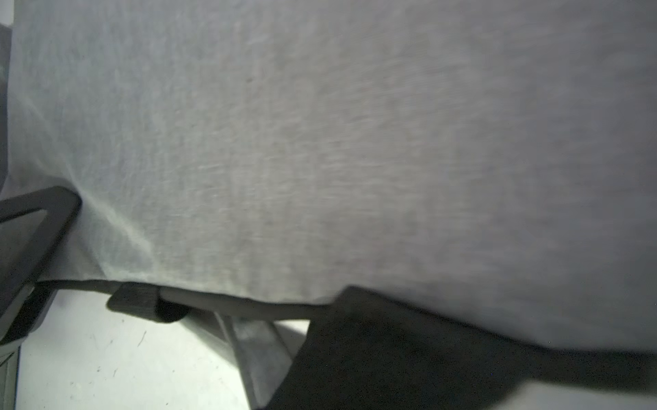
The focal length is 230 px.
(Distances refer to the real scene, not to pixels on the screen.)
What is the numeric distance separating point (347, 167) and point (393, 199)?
19 millimetres

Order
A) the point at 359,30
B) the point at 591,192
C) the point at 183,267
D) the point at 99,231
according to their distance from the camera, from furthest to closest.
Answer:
1. the point at 99,231
2. the point at 183,267
3. the point at 359,30
4. the point at 591,192

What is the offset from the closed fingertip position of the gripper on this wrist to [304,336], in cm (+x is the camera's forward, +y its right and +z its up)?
(1.5, -1.1, -0.9)

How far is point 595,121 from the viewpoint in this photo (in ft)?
0.202

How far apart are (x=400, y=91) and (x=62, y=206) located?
0.648 ft

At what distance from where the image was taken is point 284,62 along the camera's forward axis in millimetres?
93

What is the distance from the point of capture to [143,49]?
0.120 meters

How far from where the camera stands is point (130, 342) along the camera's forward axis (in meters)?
0.162

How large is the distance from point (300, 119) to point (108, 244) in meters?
0.129

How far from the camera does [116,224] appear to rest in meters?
0.125

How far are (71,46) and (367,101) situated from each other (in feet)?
0.628

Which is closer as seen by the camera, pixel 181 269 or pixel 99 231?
pixel 181 269

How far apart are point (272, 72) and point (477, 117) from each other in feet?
0.250

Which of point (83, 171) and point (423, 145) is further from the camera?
point (83, 171)

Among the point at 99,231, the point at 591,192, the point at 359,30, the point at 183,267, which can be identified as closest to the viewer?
the point at 591,192

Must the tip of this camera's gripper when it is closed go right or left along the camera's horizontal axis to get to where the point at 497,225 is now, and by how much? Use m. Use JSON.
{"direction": "right", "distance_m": 0.051}

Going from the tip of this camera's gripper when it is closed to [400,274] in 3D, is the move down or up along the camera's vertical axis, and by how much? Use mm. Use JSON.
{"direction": "up", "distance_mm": 28}

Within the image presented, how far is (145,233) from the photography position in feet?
0.375

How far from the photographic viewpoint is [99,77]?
13.3 centimetres

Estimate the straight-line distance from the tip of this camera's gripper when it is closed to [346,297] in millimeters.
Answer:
23

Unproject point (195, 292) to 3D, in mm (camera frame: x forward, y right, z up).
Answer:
(104, -59, -38)

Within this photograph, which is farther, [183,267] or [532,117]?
[183,267]

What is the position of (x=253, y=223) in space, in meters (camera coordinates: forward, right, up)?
(0.093, -0.029, -0.008)

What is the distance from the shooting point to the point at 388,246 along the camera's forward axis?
0.079 m

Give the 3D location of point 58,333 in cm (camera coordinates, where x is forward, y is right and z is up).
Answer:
(19.4, -22.5, -10.3)

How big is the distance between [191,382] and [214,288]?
0.289 ft

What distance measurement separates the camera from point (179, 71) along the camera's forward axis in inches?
4.39
